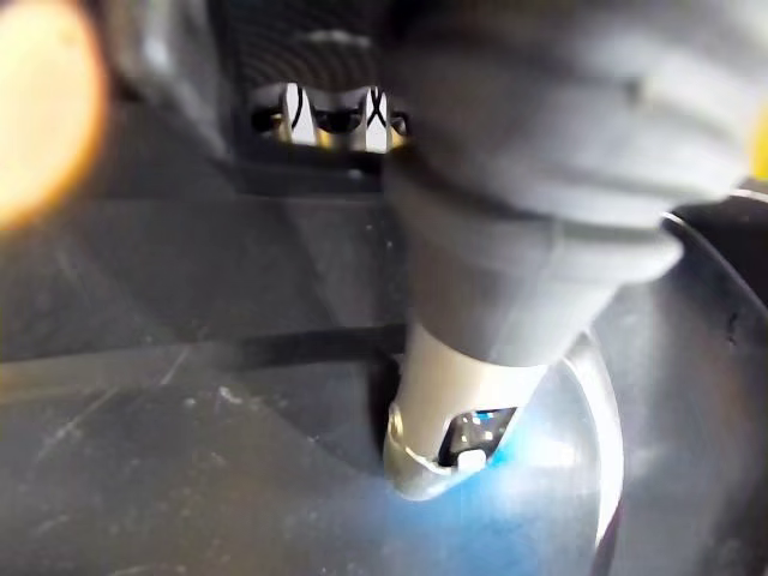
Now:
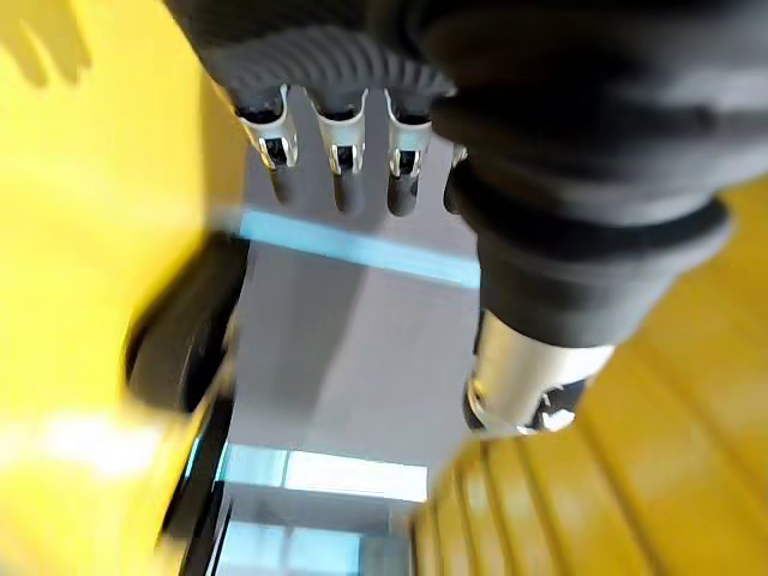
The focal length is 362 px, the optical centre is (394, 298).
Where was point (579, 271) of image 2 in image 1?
on the gripper
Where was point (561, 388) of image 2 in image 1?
on the gripper
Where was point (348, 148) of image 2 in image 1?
moved
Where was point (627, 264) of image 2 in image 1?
moved
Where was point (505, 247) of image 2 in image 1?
on the gripper
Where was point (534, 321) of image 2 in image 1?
on the gripper
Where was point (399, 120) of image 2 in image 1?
moved
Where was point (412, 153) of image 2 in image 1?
moved
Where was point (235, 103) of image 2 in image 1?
on the gripper
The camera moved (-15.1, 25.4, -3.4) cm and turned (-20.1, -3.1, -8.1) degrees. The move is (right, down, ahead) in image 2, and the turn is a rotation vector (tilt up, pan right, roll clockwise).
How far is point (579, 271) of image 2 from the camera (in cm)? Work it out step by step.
In image 1: it moves with the camera, so can't triangulate
Depth by eye: about 6.7 cm
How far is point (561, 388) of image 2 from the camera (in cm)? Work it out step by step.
In image 1: it moves with the camera, so can't triangulate
Depth by eye: about 9.7 cm
